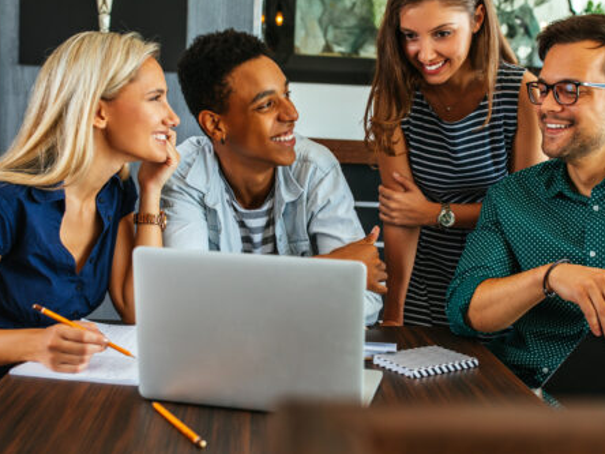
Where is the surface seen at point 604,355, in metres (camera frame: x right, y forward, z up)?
(0.52, 1.25, -0.22)

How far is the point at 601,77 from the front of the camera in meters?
1.59

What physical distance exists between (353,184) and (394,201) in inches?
49.3

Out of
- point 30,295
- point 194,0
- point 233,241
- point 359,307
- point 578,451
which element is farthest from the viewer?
point 194,0

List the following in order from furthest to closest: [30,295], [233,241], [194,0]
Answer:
[194,0]
[233,241]
[30,295]

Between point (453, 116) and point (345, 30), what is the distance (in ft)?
5.00

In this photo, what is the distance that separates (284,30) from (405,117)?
1486 mm

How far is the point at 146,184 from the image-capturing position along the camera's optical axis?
6.19 feet

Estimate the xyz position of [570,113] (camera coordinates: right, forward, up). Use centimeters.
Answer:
(58, 159, 25)

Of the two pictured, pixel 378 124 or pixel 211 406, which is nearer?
pixel 211 406

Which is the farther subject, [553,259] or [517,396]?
[553,259]

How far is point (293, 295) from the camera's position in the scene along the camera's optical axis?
1.00 m

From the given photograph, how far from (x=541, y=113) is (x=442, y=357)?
637 millimetres

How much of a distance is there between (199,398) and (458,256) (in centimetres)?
118

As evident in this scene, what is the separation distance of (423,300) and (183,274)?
122 cm

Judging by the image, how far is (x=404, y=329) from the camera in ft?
5.28

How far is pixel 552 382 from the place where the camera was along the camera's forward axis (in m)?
1.28

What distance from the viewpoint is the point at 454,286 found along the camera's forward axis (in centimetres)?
165

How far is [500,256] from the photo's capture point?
166 centimetres

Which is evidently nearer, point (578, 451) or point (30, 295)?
point (578, 451)

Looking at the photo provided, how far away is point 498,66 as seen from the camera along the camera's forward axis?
197cm

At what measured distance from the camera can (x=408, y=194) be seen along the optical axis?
6.70ft

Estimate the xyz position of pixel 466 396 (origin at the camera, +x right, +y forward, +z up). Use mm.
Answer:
(261, 1158, -268)
